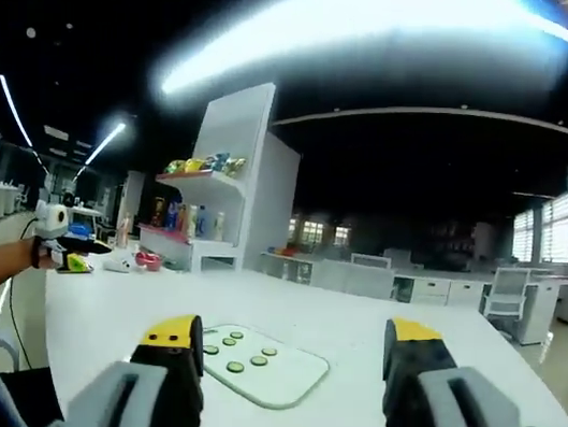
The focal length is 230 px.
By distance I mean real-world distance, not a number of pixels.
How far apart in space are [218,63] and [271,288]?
7.131 feet

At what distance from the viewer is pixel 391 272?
1.024 meters

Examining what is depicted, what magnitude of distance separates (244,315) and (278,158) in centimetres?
340.5

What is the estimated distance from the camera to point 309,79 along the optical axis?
2402mm

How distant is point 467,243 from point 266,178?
3.717 meters

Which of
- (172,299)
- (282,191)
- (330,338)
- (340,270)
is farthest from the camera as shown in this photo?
(282,191)

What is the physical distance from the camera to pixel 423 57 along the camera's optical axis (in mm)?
1562

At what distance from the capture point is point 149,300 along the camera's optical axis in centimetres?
55.3

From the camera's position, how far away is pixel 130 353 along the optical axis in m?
0.277

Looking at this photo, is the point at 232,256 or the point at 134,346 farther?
the point at 232,256

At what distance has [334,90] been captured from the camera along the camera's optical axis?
250.8 cm

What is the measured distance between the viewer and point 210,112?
5.881ft

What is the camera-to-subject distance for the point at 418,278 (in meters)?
1.948

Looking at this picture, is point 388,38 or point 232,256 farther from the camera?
point 388,38

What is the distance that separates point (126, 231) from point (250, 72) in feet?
7.661

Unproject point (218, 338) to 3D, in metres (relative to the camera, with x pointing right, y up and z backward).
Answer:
(-0.149, -0.276, -0.435)

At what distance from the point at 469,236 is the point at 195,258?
4.234 meters

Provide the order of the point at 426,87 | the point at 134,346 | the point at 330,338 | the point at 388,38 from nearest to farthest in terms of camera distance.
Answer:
the point at 134,346, the point at 330,338, the point at 388,38, the point at 426,87

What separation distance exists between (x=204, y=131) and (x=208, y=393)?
74.26 inches

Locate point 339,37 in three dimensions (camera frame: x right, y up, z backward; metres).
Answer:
(0.524, 1.746, -1.693)

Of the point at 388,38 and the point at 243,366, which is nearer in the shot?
the point at 243,366

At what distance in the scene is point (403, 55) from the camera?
5.416 ft

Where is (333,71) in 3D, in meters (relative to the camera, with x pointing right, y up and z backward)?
(0.545, 1.628, -2.189)
